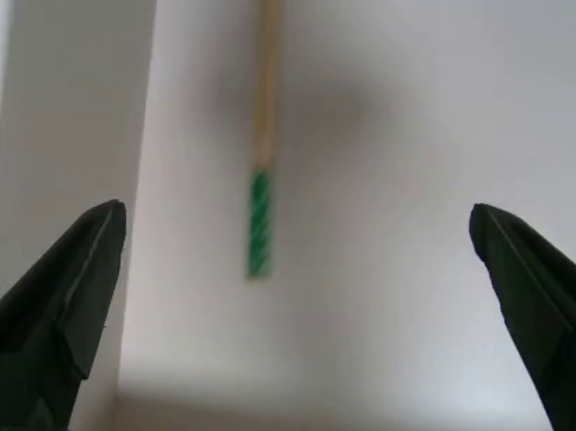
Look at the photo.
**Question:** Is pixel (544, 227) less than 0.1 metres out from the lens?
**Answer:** No

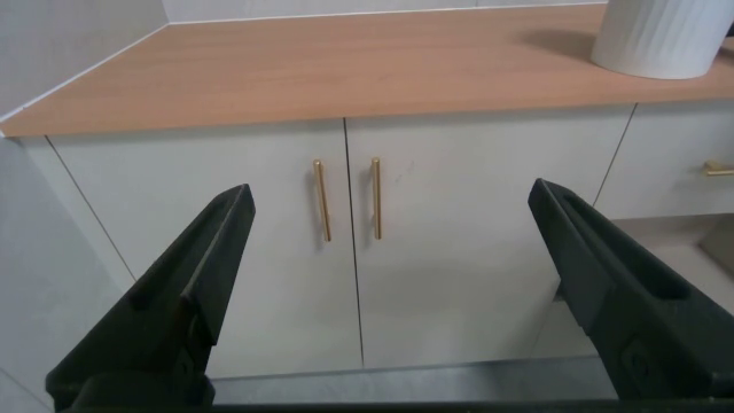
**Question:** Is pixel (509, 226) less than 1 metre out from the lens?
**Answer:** Yes

